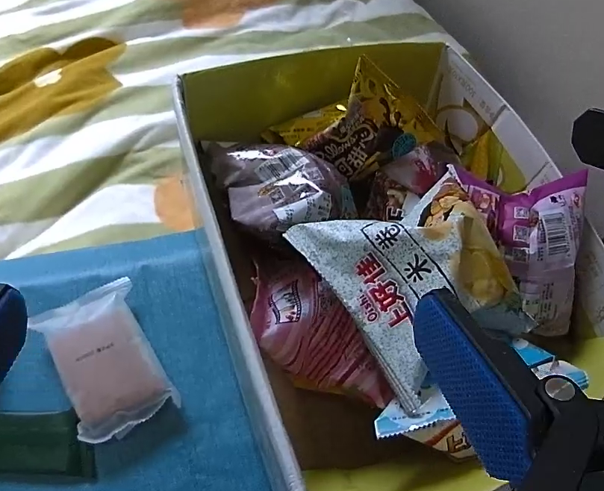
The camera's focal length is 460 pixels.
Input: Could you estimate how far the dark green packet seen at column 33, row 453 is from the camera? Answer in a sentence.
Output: The distance between the lens and the dark green packet seen at column 33, row 453 is 26.0 cm.
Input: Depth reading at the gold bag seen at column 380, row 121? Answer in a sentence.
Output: Seen from the camera, the gold bag seen at column 380, row 121 lies at a depth of 32.1 cm.
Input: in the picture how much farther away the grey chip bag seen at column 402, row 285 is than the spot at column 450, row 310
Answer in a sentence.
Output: Taking the spot at column 450, row 310 as the reference, the grey chip bag seen at column 402, row 285 is farther away by 12.2 cm.
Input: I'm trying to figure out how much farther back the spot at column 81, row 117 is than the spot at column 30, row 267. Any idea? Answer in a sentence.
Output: The distance from the camera to the spot at column 81, row 117 exceeds that to the spot at column 30, row 267 by 25.5 cm.
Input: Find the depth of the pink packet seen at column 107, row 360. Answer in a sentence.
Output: Judging by eye, the pink packet seen at column 107, row 360 is 27.9 cm from the camera.
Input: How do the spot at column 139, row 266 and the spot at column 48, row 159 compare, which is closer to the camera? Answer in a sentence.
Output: The nearer to the camera, of the spot at column 139, row 266 and the spot at column 48, row 159, is the spot at column 139, row 266.
